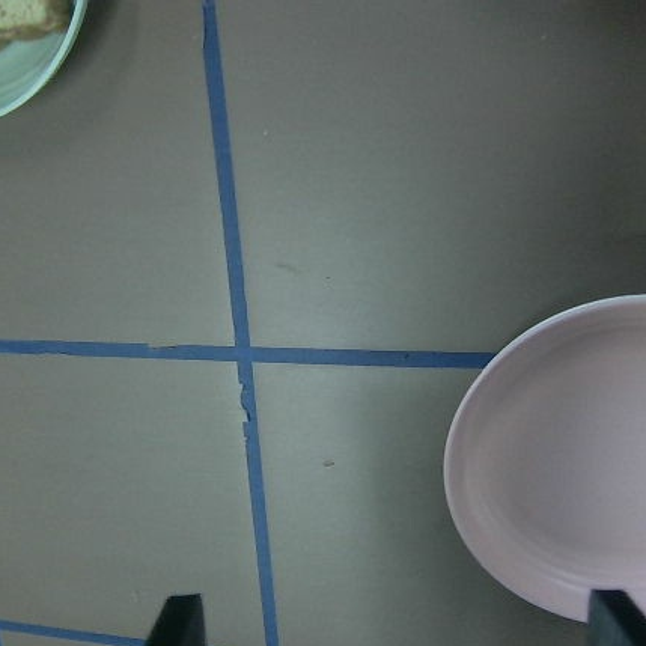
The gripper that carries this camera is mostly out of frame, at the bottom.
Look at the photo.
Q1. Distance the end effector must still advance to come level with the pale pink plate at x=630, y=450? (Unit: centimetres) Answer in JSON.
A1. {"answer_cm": 23.4}

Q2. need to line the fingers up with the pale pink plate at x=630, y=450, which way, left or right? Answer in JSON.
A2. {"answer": "right"}

